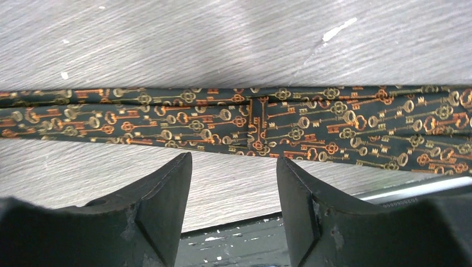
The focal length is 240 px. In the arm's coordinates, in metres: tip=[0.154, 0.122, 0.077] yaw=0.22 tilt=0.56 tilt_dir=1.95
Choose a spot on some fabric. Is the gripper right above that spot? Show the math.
Fabric: pixel (386, 127)
Where the gripper would land: (240, 131)
Error right in the picture: about 0.120 m
Error up in the picture: about 0.006 m
Picture right, in the arm's axes = (cos(yaw), sin(yaw)) = (cos(0.22), sin(0.22)) = (0.976, 0.218)
Picture up, in the arm's axes = (-sin(yaw), cos(yaw)) = (-0.218, 0.976)
Move = error right * picture right + error up * picture up = 0.120 * (0.976, 0.218) + 0.006 * (-0.218, 0.976) = (0.116, 0.032) m
Target = tip + move = (0.154, 0.122) + (0.116, 0.032) = (0.270, 0.154) m
Length of the move = sqrt(0.116^2 + 0.032^2) = 0.120 m
Lined up (within 0.02 m)? 0.120 >= 0.02, so no
